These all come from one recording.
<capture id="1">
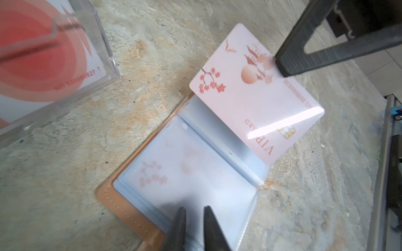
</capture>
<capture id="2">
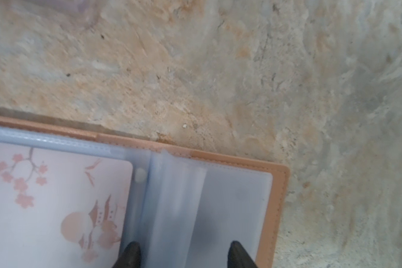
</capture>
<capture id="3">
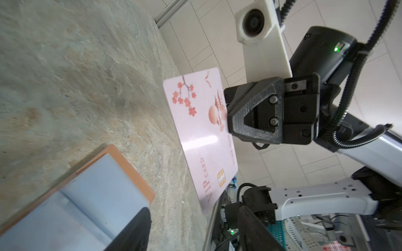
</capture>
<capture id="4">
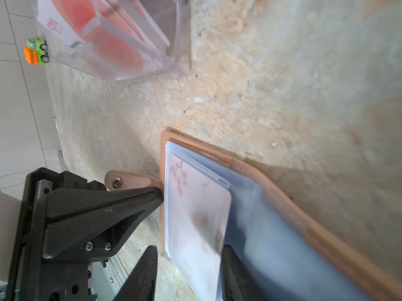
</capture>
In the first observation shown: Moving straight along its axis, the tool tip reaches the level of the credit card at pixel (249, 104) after four centimetres.
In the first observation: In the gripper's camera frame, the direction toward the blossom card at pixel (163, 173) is up.
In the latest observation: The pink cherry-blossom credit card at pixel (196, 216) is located three centimetres from the end effector's fingertips.
